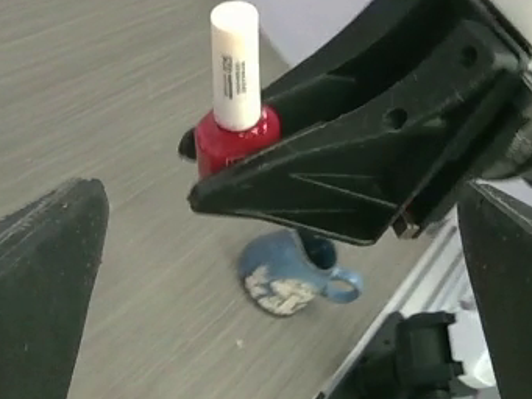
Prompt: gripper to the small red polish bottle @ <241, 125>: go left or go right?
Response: Left

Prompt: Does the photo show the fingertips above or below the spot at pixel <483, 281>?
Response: Above

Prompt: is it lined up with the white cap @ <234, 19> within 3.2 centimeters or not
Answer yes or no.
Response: Yes

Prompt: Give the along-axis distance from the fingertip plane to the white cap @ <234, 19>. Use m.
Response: 0.06 meters

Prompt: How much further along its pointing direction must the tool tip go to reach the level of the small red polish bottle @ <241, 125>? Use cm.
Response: 5 centimeters

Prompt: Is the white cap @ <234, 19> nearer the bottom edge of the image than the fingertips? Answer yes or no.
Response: No

